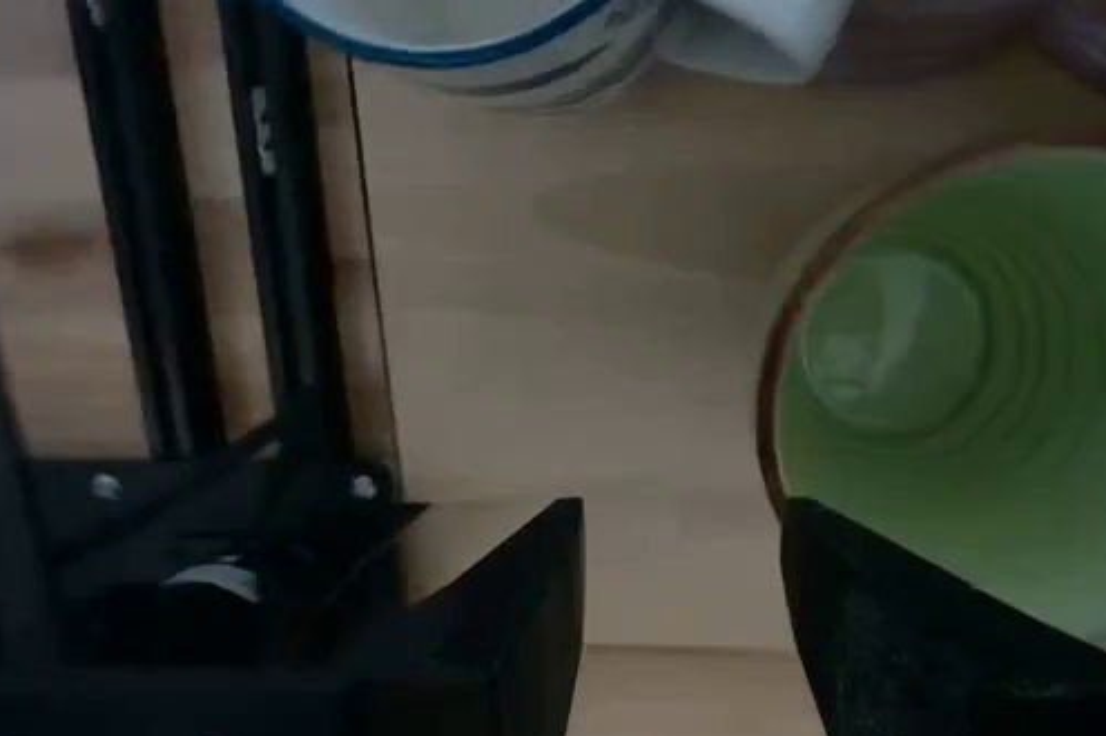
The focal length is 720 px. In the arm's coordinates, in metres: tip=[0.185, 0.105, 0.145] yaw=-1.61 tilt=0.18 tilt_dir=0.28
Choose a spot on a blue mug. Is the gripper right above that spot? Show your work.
Blue mug: pixel (525, 54)
Spot straight below the gripper: (683, 403)
Error right in the picture ≈ -0.026 m
Error up in the picture ≈ 0.071 m
Picture right, in the arm's axes = (cos(yaw), sin(yaw)) = (cos(-1.61), sin(-1.61)) = (-0.039, -0.999)
Picture up, in the arm's axes = (-sin(yaw), cos(yaw)) = (0.999, -0.039)
Move = error right × picture right + error up × picture up = -0.026 × (-0.039, -0.999) + 0.071 × (0.999, -0.039) = (0.072, 0.023) m
New position = tip + move = (0.185, 0.105) + (0.072, 0.023) = (0.257, 0.128) m
Distance to move = √(0.072² + 0.023²) = 0.076 m
Lined up (within 0.02 m)? 0.076 ≥ 0.02, so no
